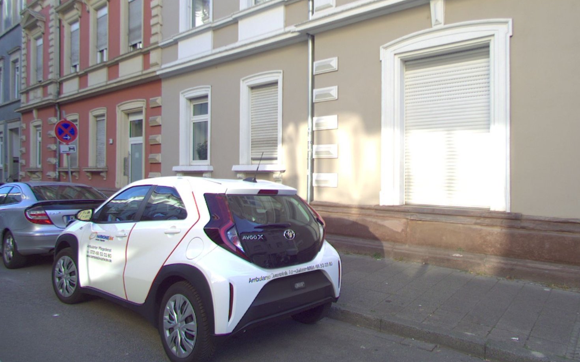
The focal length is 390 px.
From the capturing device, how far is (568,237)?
4881mm

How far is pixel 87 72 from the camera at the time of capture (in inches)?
558

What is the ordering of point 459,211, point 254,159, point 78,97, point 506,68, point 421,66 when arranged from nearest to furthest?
point 506,68
point 459,211
point 421,66
point 254,159
point 78,97

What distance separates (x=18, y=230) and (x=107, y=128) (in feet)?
25.4

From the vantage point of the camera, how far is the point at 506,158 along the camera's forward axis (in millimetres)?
5453

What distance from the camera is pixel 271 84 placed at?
8770 mm

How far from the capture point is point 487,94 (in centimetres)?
586

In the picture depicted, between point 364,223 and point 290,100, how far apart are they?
10.0ft

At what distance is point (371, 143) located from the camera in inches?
268

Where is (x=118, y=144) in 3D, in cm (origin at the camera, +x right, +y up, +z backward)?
(-558, 117, -1287)

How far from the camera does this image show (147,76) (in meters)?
11.4

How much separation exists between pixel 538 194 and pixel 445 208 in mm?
1323

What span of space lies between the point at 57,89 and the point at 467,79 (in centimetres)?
1587

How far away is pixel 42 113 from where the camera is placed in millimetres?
16699

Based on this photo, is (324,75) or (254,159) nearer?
(324,75)

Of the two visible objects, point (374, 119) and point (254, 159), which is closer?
point (374, 119)

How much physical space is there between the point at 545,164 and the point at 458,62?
2.01 metres

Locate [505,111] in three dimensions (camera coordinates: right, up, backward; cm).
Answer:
(304, 96, -543)

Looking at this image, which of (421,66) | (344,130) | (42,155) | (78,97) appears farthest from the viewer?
(42,155)

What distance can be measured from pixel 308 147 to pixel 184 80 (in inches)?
181

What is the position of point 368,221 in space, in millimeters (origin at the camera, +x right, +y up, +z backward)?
(1347, -665, -6710)

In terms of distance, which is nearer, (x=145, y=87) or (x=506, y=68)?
(x=506, y=68)

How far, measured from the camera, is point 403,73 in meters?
6.58
